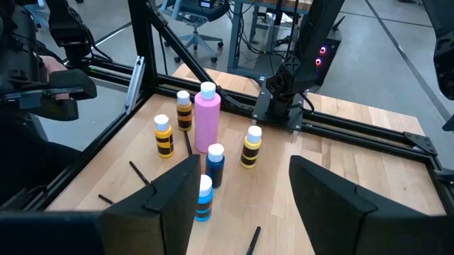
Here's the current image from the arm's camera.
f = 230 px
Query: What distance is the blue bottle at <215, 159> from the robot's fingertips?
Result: 29.0 cm.
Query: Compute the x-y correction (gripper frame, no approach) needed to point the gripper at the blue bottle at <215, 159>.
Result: 2.9 cm to the left, 13.7 cm down.
